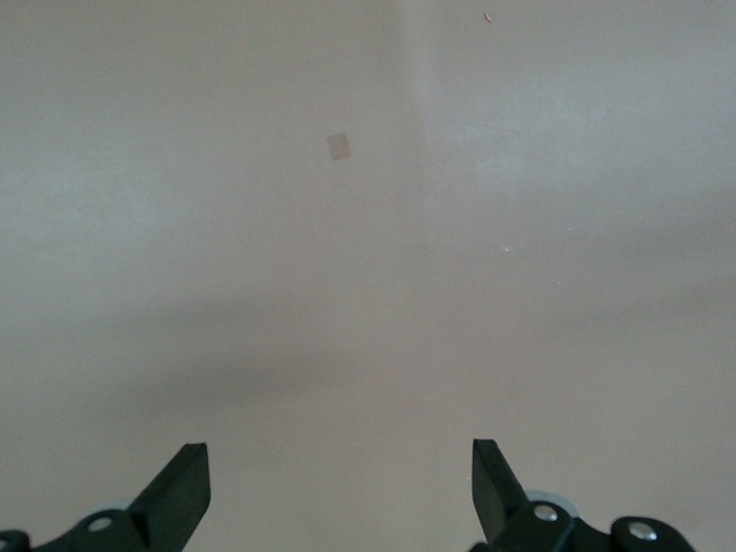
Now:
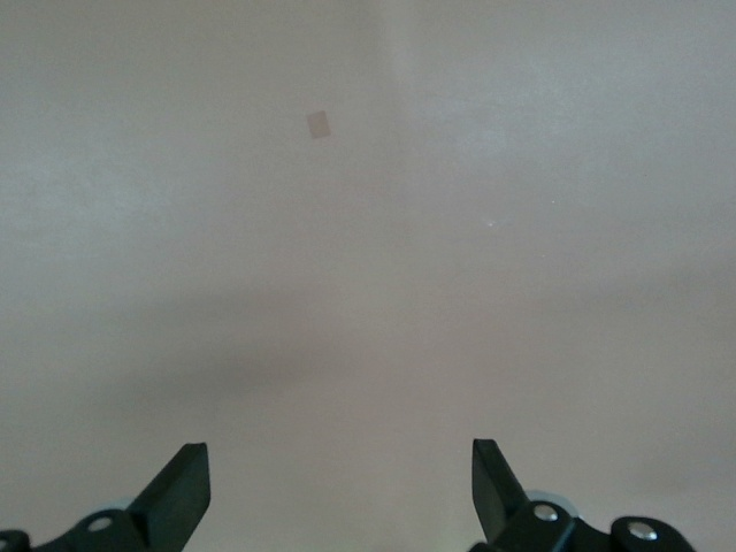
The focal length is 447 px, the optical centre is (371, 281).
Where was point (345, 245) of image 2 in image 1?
[361, 266]
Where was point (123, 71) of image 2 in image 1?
[148, 89]
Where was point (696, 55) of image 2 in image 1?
[713, 90]
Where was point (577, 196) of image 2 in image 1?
[594, 223]
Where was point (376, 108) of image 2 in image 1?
[397, 132]
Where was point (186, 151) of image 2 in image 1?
[207, 168]
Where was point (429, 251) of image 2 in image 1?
[445, 274]
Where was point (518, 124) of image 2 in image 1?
[536, 152]
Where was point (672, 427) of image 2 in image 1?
[685, 459]
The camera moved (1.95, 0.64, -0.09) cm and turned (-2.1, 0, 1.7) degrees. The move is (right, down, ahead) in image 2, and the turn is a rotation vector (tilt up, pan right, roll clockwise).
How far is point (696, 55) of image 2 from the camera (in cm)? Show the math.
Match in image 1: (713, 90)
Lens distortion: small
Corrected for the turn = (713, 90) rotated by (2.1, 0, -1.7) degrees = (713, 60)
Parallax in x = 713 - 696 = 17 px
Pixels from centre = 713 - 371 = 342 px
Depth = (focal length · move right - pixels from centre · move ahead) / parallax = (447 · 1.95 - 342 · (-0.09)) / 17 = (871.65 - (-30.78)) / 17 = 902.43 / 17 = 53.1 cm
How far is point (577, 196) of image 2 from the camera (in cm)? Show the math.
Match in image 1: (594, 223)
Lens distortion: small
Corrected for the turn = (594, 223) rotated by (2.1, 0, -1.7) degrees = (593, 200)
Parallax in x = 593 - 577 = 16 px
Pixels from centre = 593 - 371 = 222 px
Depth = (focal length · move right - pixels from centre · move ahead) / parallax = (447 · 1.95 - 222 · (-0.09)) / 16 = (871.65 - (-19.98)) / 16 = 891.63 / 16 = 55.7 cm
